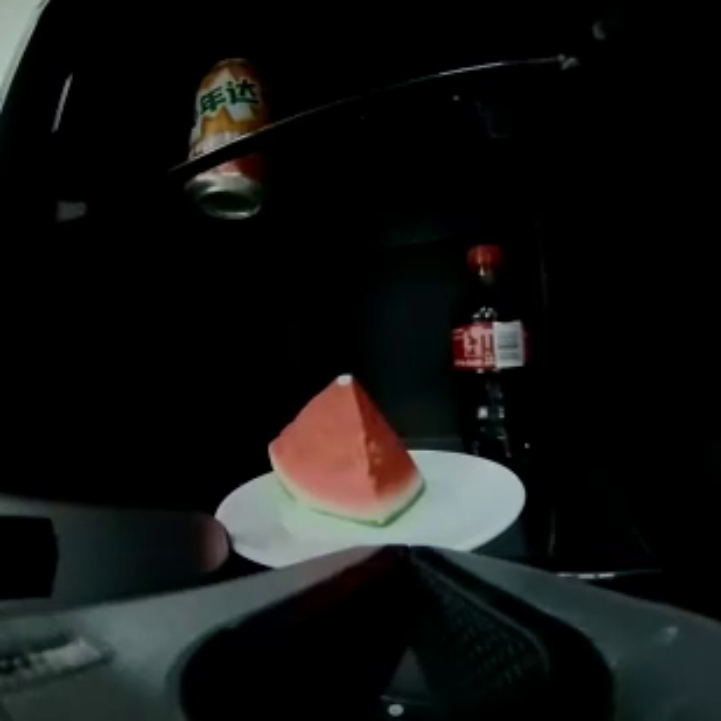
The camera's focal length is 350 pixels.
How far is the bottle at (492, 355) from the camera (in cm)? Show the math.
Actual size ~ 4.9 cm
Opposite edges: (453, 357), (525, 355)
Size in pixels = sqrt((525 - 453)**2 + (357 - 355)**2) = 72 px
Depth = focal length * actual size / size in pixels = 350 * 4.9 / 72 = 23.8 cm
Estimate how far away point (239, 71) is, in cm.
19.3
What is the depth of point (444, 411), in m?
0.34
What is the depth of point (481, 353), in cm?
23.1
